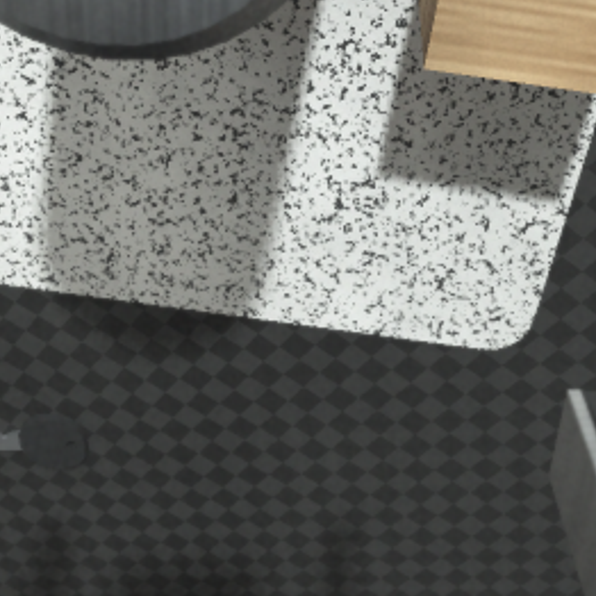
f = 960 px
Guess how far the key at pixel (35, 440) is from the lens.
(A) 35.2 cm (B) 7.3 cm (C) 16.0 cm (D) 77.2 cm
(A) 35.2 cm
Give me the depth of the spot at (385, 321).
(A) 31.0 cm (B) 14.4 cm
(A) 31.0 cm
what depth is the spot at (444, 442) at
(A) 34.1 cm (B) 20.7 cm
(A) 34.1 cm
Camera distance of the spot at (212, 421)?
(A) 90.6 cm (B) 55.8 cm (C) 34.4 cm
(C) 34.4 cm
